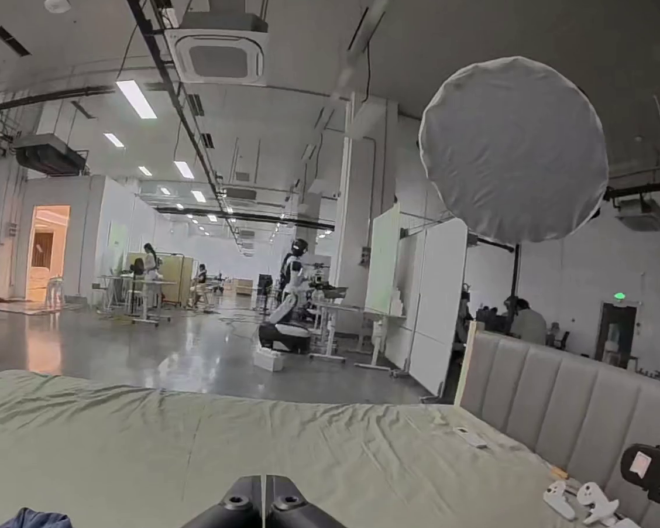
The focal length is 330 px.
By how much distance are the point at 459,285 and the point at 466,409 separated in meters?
1.827

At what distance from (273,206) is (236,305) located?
8.784 feet

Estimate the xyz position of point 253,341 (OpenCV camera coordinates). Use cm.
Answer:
(-113.6, 114.6, 475.8)

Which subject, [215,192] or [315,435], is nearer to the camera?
[315,435]

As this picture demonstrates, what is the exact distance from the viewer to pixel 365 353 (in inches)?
197.54

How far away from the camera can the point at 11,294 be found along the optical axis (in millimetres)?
4894

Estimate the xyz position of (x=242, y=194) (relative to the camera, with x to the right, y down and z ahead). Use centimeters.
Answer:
(-209.3, -177.0, 802.1)

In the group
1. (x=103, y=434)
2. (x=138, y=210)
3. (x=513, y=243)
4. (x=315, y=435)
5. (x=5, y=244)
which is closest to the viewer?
(x=103, y=434)

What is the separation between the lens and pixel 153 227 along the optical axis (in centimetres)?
737.6

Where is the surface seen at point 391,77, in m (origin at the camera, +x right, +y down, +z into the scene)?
(1.288, -3.581, 5.846)

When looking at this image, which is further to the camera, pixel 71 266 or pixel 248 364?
pixel 71 266

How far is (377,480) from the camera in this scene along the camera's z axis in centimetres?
68.1

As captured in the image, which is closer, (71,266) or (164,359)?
(164,359)

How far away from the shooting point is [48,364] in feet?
7.229

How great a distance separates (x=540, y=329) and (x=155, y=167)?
8273mm

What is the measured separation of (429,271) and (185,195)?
6292 millimetres

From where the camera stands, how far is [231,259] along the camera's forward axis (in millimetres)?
7579

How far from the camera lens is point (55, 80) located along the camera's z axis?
458.7cm

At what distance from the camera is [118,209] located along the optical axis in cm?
655.6

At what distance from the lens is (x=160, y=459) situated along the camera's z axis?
590 mm

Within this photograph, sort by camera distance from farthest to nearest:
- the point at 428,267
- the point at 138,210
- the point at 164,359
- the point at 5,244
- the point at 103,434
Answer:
the point at 138,210 → the point at 5,244 → the point at 428,267 → the point at 164,359 → the point at 103,434

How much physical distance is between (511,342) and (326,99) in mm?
6844

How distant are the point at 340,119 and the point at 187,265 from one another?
4722 mm
